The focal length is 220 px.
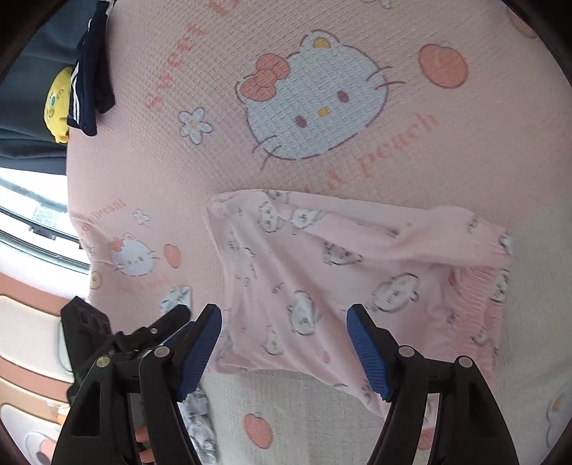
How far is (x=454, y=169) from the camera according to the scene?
11.1cm

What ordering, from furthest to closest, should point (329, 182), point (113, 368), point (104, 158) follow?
point (104, 158) > point (329, 182) > point (113, 368)

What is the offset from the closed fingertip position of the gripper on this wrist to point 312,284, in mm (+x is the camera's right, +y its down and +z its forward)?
(19, -7, 41)

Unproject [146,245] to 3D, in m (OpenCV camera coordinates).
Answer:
(-0.328, -0.001, 0.448)

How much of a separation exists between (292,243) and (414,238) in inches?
3.96

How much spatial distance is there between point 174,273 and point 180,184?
163mm

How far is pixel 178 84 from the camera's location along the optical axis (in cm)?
20.4

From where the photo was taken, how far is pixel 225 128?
0.772ft

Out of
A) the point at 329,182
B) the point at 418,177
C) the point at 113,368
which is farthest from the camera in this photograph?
the point at 329,182

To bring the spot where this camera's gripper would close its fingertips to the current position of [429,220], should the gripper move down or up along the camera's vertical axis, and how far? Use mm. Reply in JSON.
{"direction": "up", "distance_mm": 52}

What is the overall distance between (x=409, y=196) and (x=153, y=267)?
1.733ft

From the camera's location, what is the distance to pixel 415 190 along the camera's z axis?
13.0cm

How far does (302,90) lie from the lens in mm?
192

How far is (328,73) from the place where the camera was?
0.176 metres

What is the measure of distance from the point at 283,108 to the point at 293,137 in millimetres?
37

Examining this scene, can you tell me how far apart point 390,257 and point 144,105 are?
356 millimetres

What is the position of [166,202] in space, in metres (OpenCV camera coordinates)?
(-0.211, -0.076, 0.345)

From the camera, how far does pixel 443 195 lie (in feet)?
0.376

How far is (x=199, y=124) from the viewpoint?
239 mm

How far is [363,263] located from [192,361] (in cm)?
12.2

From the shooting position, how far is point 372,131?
0.164 meters

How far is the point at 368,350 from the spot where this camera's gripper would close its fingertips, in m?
0.060

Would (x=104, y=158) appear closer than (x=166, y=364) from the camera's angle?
No

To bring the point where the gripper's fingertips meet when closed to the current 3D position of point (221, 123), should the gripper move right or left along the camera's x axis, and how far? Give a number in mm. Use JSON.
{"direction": "left", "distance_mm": 80}

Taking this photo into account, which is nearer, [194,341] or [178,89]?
[194,341]

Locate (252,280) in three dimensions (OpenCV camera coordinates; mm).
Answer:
(-32, 33, 209)

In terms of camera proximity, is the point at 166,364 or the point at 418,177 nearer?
the point at 166,364
